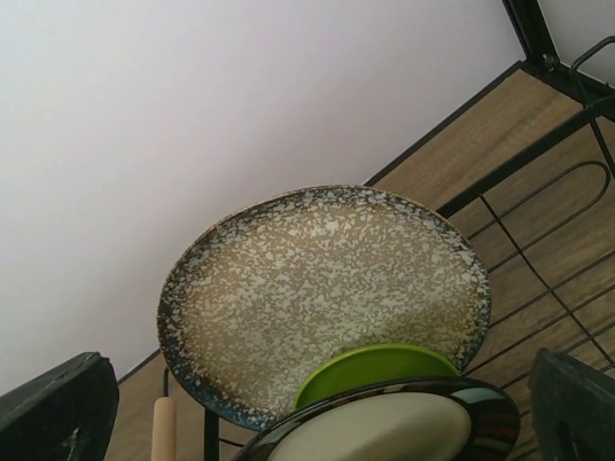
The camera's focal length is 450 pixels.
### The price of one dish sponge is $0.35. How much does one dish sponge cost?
One dish sponge costs $0.35.

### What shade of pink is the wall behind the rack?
It isn't pink; it's whitish.

### what depth is the surface at x=341, y=437 at
(Unit: m) Round it.
roughly 0.32 meters

### What's the distance to the speckled grey plate at x=317, y=282 from the camera position? (Unit: m) Round it.
roughly 0.36 meters

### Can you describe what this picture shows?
A tilted view shows a large speckled plate, a green dish and a dark-rimmed dish with a pale center in a black wire rack, near a wood-look surface and a pale wall.

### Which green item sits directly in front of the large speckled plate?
A lime green dish

